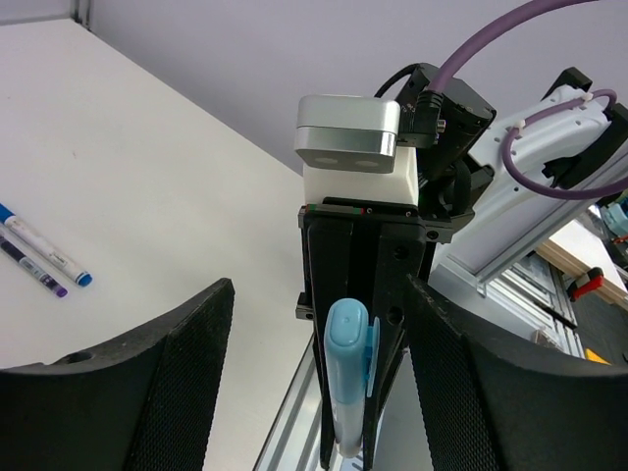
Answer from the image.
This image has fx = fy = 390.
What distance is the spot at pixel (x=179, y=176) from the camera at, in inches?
24.1 inches
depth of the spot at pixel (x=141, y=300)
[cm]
44.9 centimetres
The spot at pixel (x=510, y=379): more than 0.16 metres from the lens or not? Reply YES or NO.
NO
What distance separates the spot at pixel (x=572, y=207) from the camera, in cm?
70.2 centimetres
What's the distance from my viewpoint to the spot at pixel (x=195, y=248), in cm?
53.5 centimetres
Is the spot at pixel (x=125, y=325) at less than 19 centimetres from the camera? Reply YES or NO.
NO
